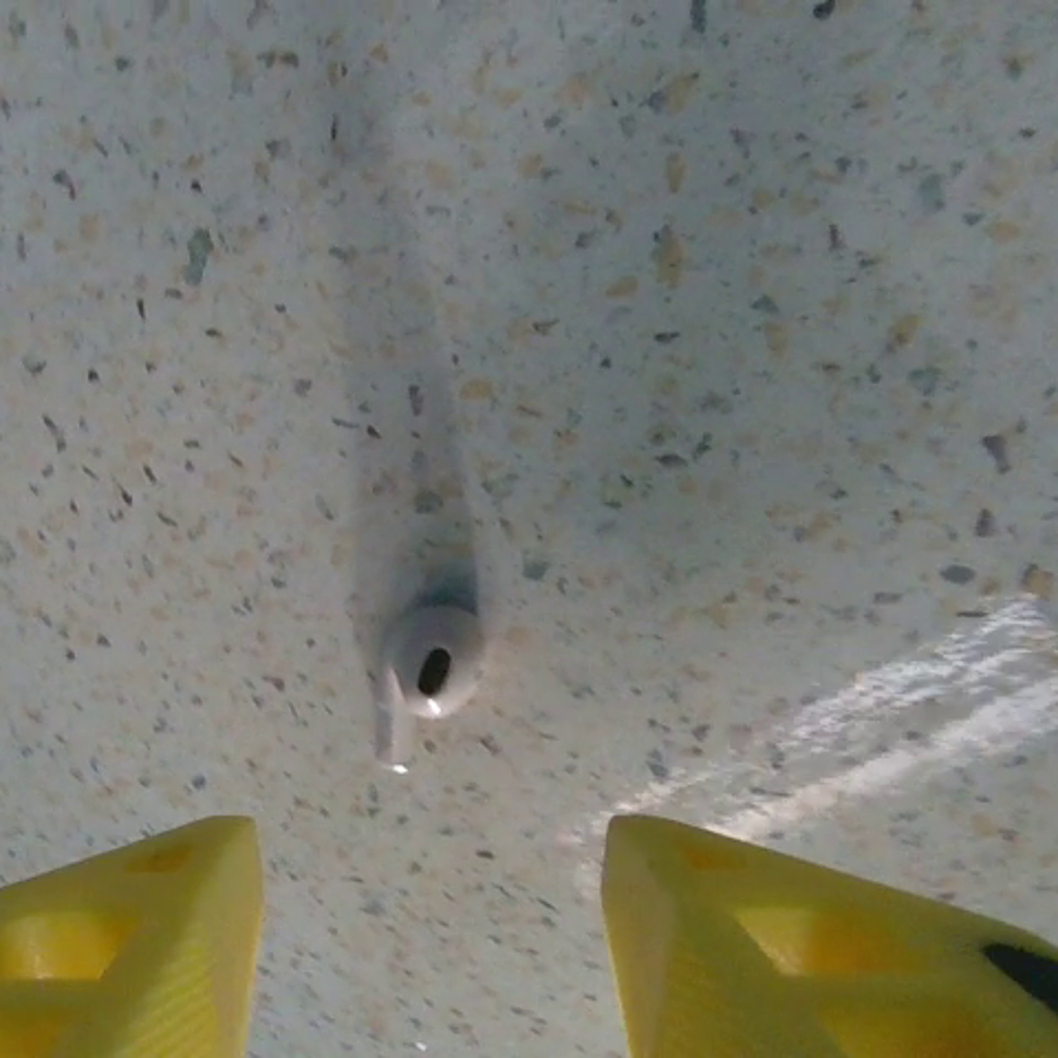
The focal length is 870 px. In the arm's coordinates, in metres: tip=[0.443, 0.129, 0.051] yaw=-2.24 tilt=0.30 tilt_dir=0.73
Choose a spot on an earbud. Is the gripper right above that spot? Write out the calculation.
Earbud: at (426, 657)
Where the gripper would land: (504, 673)
Error right in the image ~ -0.007 m
Error up in the image ~ 0.009 m
Image right, in the arm's axes = (cos(yaw), sin(yaw)) = (cos(-2.24), sin(-2.24)) = (-0.620, -0.784)
Image up, in the arm's axes = (-sin(yaw), cos(yaw)) = (0.784, -0.620)
Move = error right * image right + error up * image up = -0.007 * (-0.620, -0.784) + 0.009 * (0.784, -0.620) = (0.011, 0.000) m
Target = tip + move = (0.443, 0.129) + (0.011, 0.000) = (0.454, 0.129) m
Distance to move = sqrt(0.011**2 + 0.000**2) = 0.011 m
Lined up (within 0.02 m)? 0.011 < 0.02, so yes
